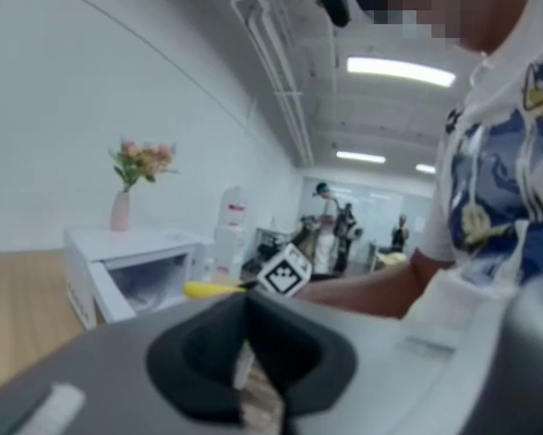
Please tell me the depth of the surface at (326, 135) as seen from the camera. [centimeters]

~497.2 cm

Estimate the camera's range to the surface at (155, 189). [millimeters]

~1068 mm

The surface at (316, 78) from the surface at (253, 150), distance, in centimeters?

~215.5 cm

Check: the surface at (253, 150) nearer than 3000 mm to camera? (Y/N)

Y

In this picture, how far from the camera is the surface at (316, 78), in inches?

~113.0 in

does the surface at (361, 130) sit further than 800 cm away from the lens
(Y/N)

N

